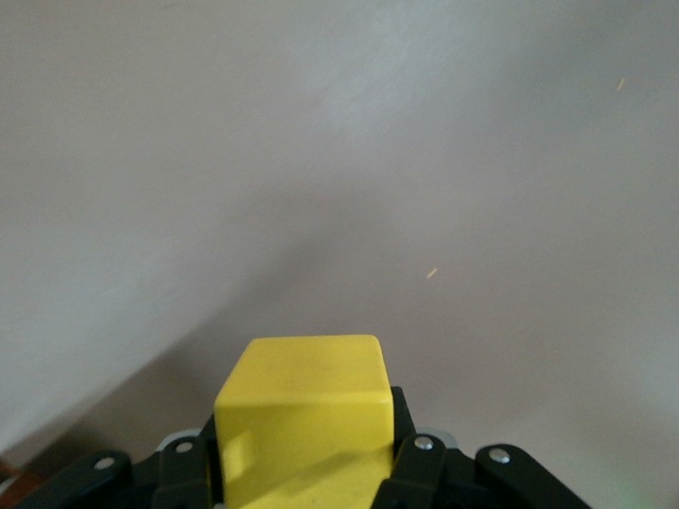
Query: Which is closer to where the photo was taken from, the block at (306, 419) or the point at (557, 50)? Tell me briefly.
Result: The block at (306, 419) sits closer.
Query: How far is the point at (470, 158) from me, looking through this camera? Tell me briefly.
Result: It's about 38.9 centimeters away.
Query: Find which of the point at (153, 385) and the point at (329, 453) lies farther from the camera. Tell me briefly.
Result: Probably the point at (153, 385).
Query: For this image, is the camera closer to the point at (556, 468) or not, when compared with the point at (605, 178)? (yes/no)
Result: no
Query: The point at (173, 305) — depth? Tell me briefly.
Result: It's about 42.0 centimeters away.
